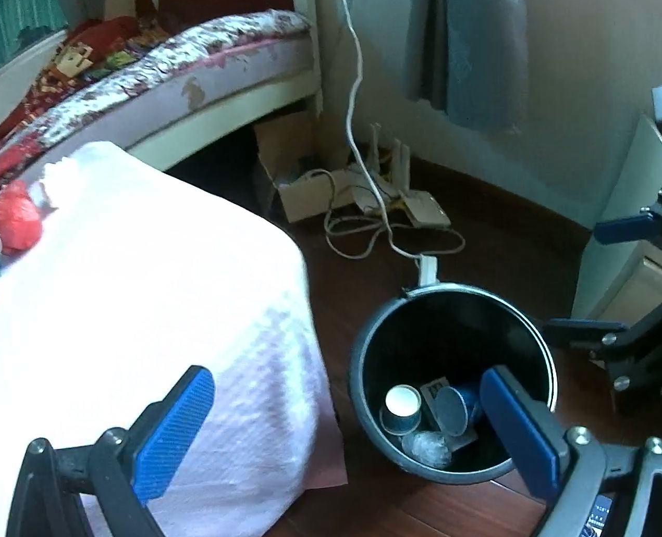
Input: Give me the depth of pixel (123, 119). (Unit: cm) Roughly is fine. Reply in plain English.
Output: I'd estimate 50 cm.
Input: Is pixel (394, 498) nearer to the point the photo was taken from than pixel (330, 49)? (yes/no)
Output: Yes.
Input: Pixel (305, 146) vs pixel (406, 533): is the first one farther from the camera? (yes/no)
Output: Yes.
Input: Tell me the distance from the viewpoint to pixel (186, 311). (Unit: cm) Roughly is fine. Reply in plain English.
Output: 15 cm from the camera.
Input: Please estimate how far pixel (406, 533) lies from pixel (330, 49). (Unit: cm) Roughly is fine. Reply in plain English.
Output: Roughly 120 cm in a straight line.
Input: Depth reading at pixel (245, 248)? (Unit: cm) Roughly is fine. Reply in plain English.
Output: Pixel (245, 248) sits about 17 cm away.
